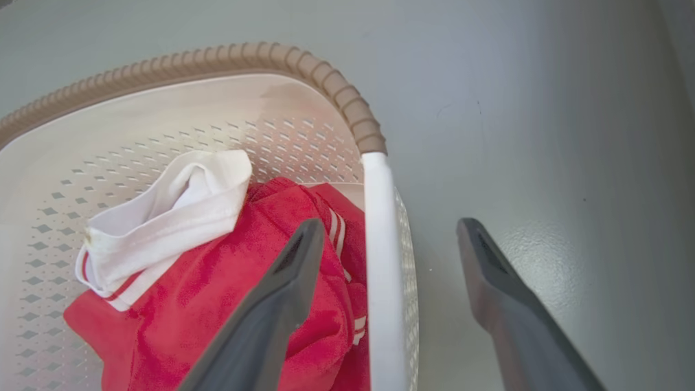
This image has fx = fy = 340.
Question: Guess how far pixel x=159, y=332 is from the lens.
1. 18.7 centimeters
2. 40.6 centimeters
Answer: 1

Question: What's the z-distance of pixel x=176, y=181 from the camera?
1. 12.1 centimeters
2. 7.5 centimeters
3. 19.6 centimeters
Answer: 3

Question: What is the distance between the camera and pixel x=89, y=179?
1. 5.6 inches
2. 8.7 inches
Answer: 2

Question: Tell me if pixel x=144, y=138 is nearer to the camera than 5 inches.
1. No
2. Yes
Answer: 1

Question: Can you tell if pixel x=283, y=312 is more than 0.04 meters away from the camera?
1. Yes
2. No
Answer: 1

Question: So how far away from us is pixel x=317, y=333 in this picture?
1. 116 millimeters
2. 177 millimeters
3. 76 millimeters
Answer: 2

